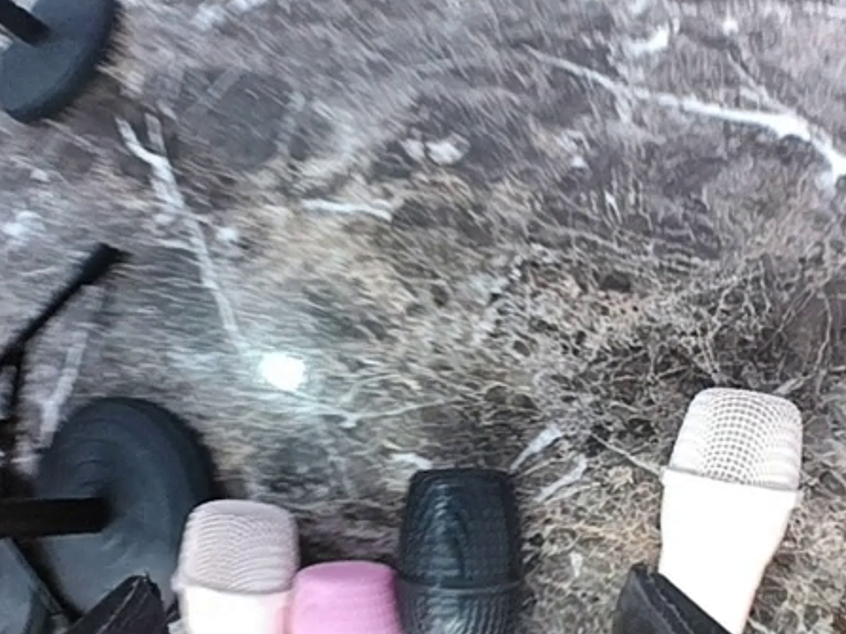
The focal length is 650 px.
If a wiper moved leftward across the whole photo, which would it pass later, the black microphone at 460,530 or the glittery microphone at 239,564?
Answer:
the glittery microphone
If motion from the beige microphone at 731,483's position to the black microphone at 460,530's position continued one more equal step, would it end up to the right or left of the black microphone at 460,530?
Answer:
left
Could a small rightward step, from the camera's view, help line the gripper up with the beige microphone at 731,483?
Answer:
yes
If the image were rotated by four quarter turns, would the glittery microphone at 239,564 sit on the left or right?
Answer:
left
